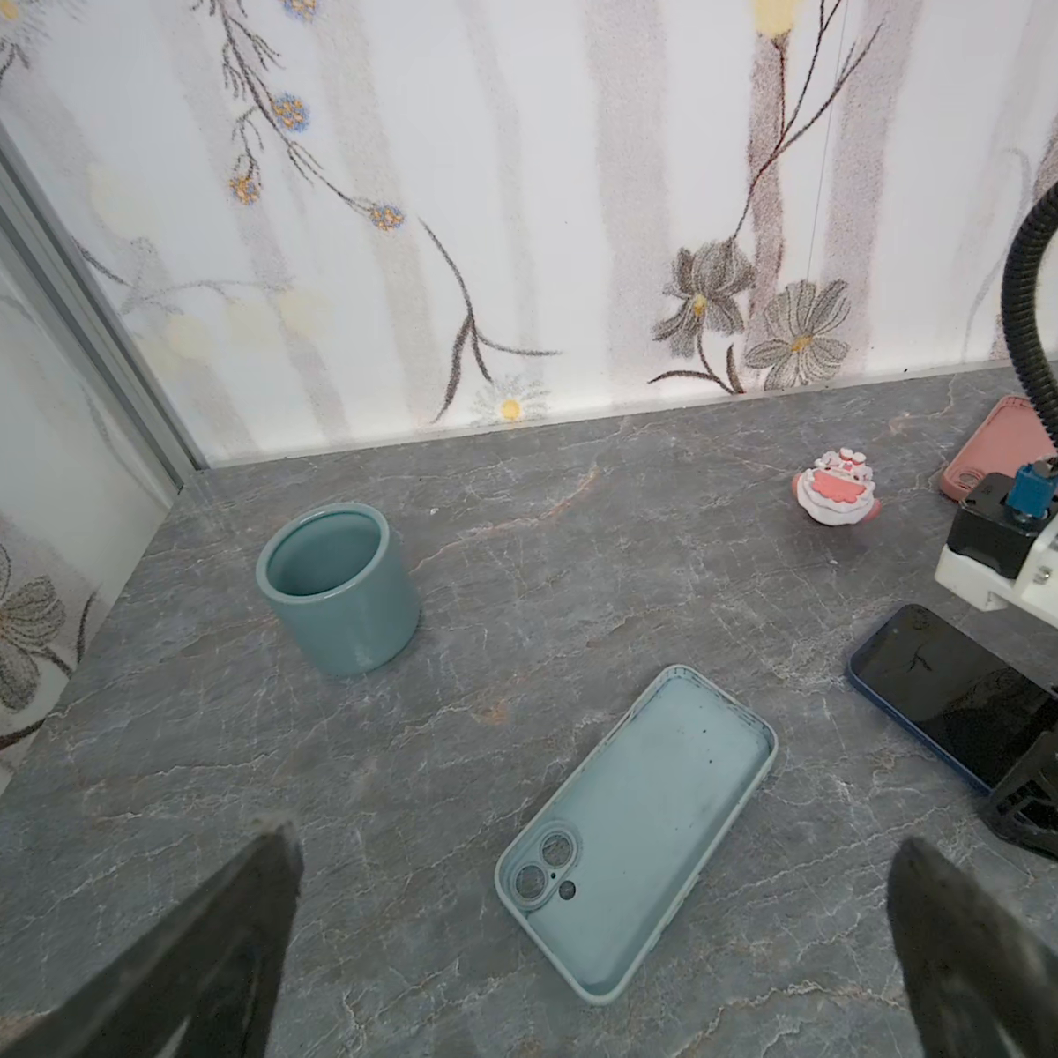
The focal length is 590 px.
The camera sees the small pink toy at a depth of 16.1 inches.
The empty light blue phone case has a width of 3.1 inches.
